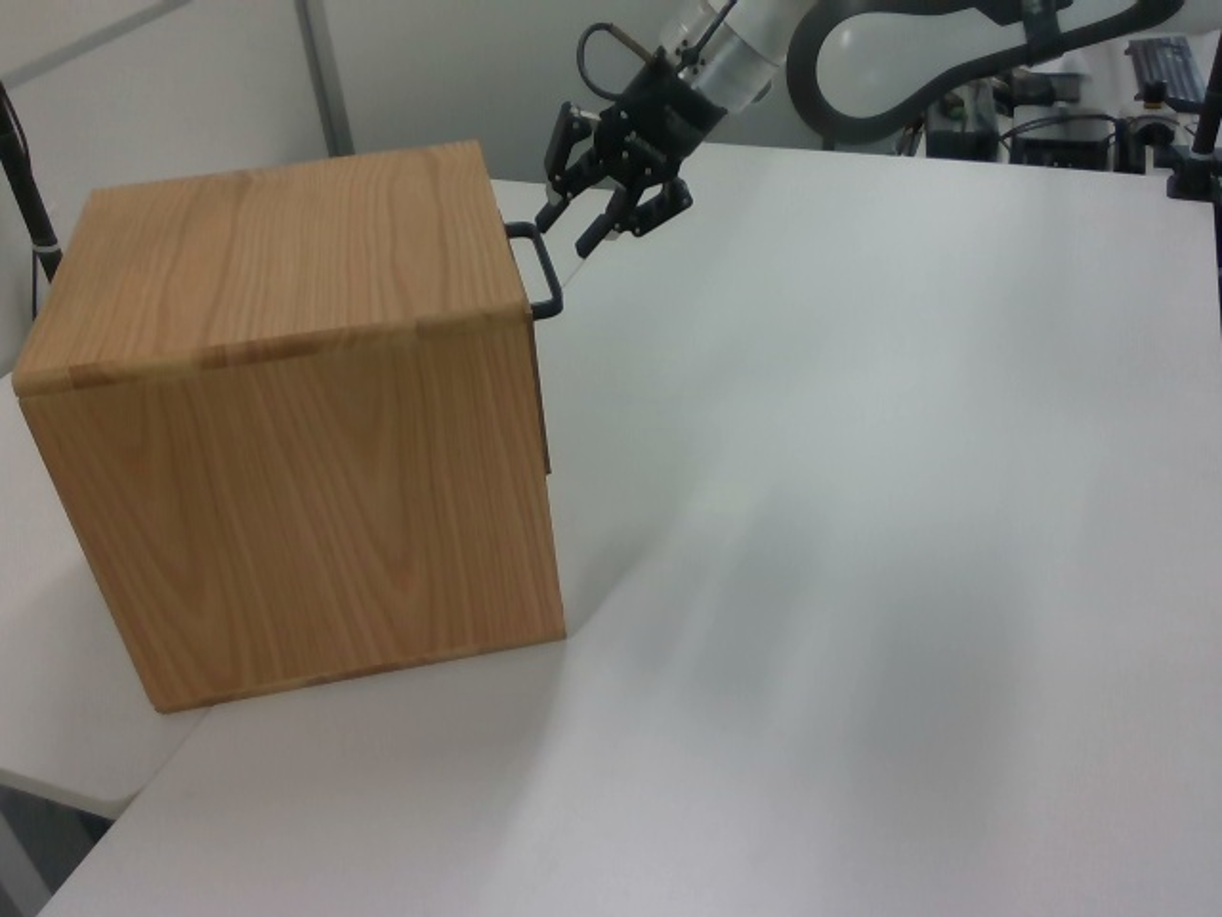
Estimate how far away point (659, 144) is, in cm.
91.8
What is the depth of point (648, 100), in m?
0.906
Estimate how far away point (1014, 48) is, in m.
0.762
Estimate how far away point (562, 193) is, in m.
0.964
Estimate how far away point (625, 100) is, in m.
0.922
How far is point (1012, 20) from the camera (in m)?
0.753
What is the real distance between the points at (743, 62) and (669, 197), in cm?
14.4
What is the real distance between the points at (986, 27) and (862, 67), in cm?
8.2
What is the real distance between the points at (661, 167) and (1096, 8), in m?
0.348
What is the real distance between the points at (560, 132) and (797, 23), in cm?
20.2
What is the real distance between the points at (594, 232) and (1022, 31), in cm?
38.4
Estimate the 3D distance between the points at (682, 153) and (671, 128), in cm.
2.7
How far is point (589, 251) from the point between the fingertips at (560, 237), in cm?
2.7
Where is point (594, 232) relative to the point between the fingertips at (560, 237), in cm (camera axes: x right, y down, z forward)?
3.0, -0.4, -0.3
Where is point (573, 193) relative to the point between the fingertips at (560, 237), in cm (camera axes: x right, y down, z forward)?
1.3, -2.8, -4.3
